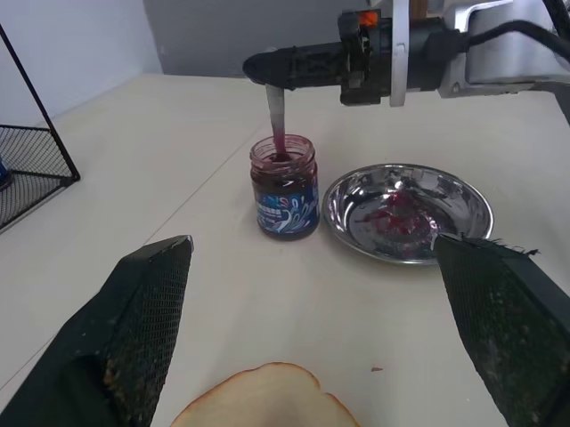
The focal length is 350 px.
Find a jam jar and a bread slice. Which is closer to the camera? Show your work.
Jam jar: at (283, 178), depth ≈ 28.0 cm
Bread slice: at (276, 395), depth ≈ 20.0 cm
Depths: 20.0 < 28.0
Closer to the camera: bread slice
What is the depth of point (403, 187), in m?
0.352
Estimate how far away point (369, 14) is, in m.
0.218
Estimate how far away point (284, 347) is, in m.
0.238
